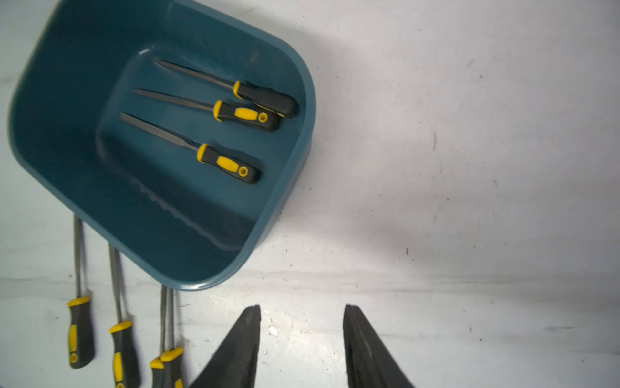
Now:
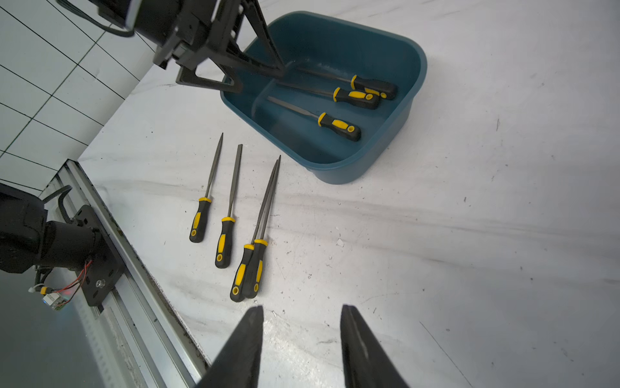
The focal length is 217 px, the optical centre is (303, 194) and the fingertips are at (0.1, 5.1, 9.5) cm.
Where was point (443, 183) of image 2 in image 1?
[381, 232]
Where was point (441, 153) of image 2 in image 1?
[374, 190]
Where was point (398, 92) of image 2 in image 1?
[299, 110]
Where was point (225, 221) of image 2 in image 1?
[116, 333]
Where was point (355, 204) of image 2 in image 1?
[283, 275]
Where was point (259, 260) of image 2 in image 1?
[174, 381]
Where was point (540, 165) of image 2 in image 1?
[484, 196]
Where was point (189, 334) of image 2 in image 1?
out of view
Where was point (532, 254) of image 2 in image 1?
[481, 310]
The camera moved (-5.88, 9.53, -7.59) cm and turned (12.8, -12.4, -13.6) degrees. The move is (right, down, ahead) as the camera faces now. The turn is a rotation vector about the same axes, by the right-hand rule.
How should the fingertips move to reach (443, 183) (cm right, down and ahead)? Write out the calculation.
In image 1: (381, 232)
Lens distortion: small
Corrected for the turn = (381, 232) rotated by (-12.8, 12.4, 13.6) degrees = (428, 320)
Disparity in y = 320 - 183 = 137 px
Pixels from centre = 320 - 194 = 126 px
Depth = (focal length · move down - pixels from centre · move ahead) / disparity = (217 · 9.53 - 126 · (-7.59)) / 137 = (2068.01 - (-956.34)) / 137 = 3024.35 / 137 = 22.1 cm
Right of the camera = (x - centre x) · depth / focal length = (443 - 303) · 22.1 / 217 = 14.3 cm
Down from the camera = (y - centre y) · depth / focal length = (183 - 194) · 22.1 / 217 = -1.1 cm
From the fingertips = (right, down, depth) - fingertips = (14.3, -1.1, 22.1) - (0.1, 5.1, 9.5) = (14.2, -6.2, 12.6) cm
Between the fingers? no
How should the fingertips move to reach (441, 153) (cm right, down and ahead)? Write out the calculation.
In image 1: (374, 190)
Lens distortion: small
Corrected for the turn = (374, 190) rotated by (-12.8, 12.4, 13.6) degrees = (427, 267)
Disparity in y = 267 - 153 = 114 px
Pixels from centre = 267 - 194 = 73 px
Depth = (focal length · move down - pixels from centre · move ahead) / disparity = (217 · 9.53 - 73 · (-7.59)) / 114 = (2068.01 - (-554.07)) / 114 = 2622.08 / 114 = 23.0 cm
Right of the camera ≈ 14.7 cm
Down from the camera ≈ -4.0 cm
From the fingertips = (right, down, depth) - fingertips = (14.7, -4.0, 23.0) - (0.1, 5.1, 9.5) = (14.6, -9.1, 13.5) cm
Between the fingers? no
